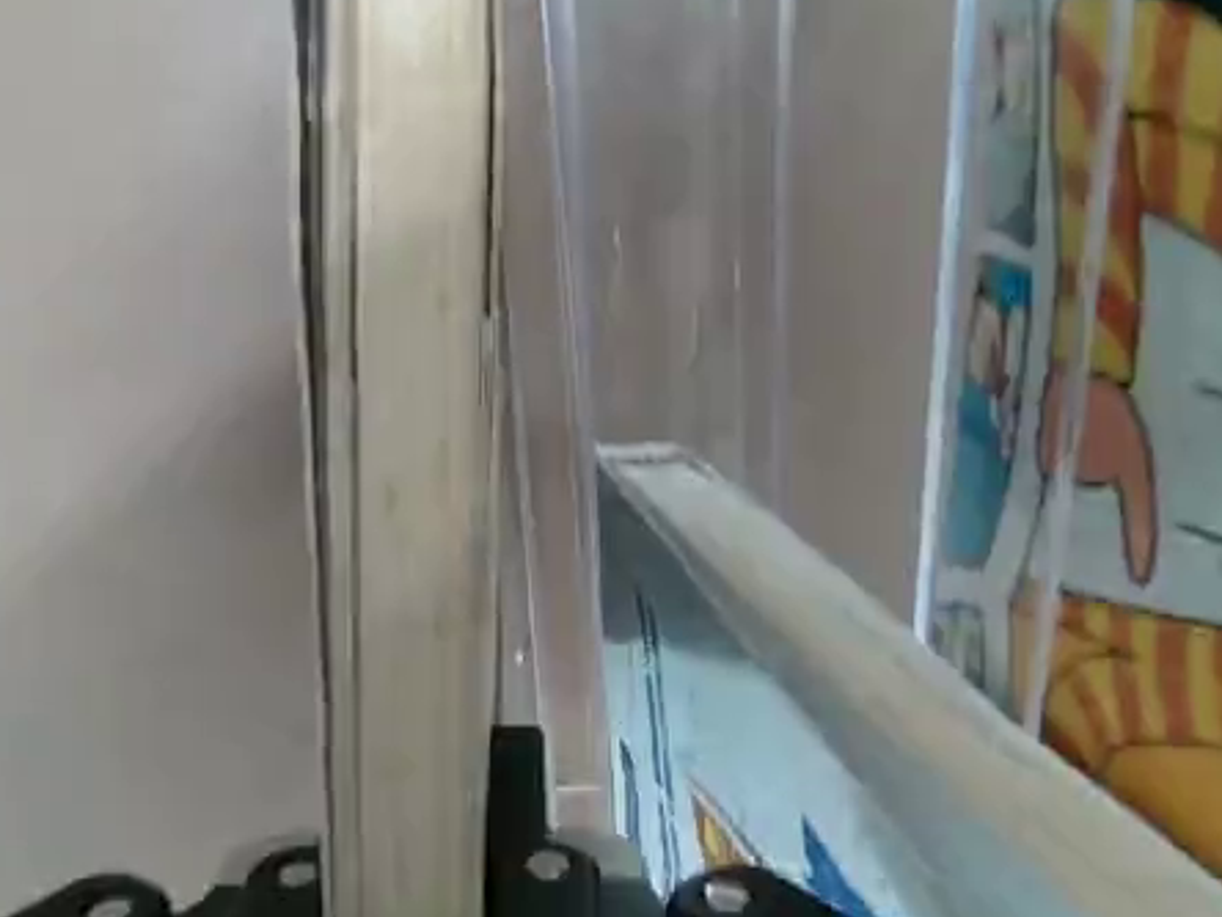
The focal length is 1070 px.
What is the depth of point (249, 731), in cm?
37.5
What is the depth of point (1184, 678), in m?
0.124
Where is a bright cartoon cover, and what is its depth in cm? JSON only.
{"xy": [1201, 395], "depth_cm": 11.9}
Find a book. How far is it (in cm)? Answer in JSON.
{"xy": [400, 450], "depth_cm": 8.2}
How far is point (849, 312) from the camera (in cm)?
33.2
